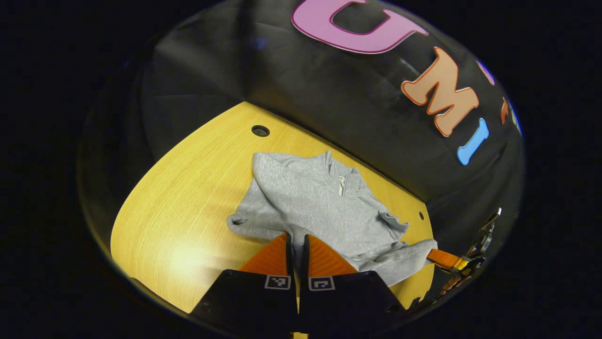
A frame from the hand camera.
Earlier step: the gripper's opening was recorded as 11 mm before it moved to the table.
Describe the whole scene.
A grey garment lies on a light wooden table, with a gripper with orange and black fingers reaching in from the bottom of the view. Another orange gripper is near one of the sleeves at the right. Behind the table is a dark backdrop with large colourful letters on it.
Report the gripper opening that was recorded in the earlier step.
The recorded gripper opening was 11 mm.
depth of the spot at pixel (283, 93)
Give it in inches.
16.0 inches
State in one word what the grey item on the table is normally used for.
Wearing
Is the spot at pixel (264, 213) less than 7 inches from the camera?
no
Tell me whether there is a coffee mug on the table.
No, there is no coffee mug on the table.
